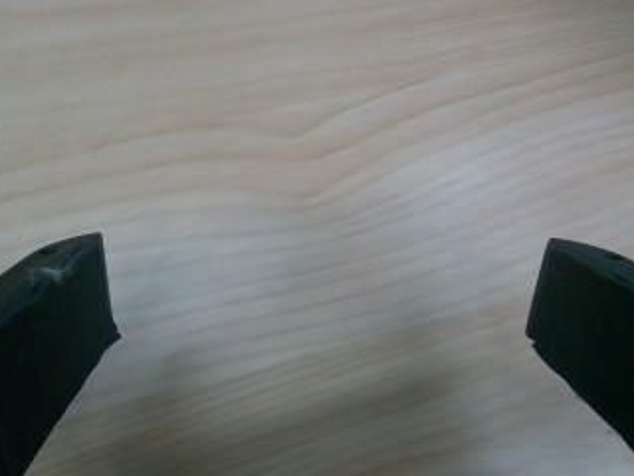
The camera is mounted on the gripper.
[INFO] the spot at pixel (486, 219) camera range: 0.140 metres
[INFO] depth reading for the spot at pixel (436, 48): 0.176 metres
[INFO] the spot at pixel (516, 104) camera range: 0.165 metres
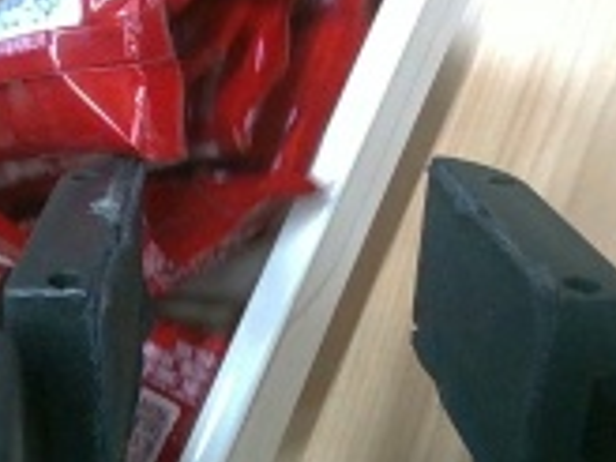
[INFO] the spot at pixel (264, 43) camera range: 0.116 metres
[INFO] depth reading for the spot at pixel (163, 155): 0.100 metres
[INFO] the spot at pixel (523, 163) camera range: 0.171 metres
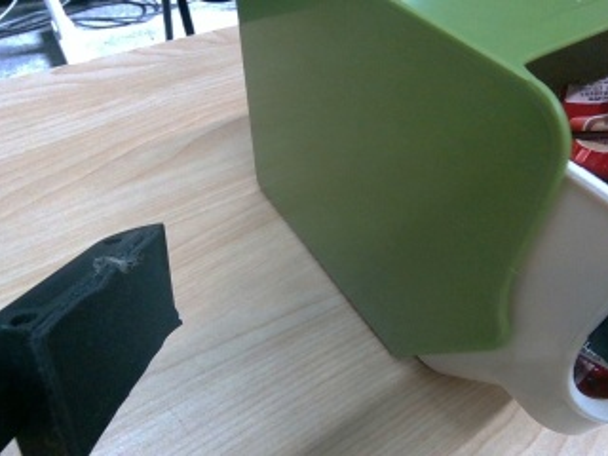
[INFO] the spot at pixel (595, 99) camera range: 0.132 metres
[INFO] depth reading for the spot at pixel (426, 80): 0.089 metres
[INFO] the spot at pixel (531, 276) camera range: 0.084 metres
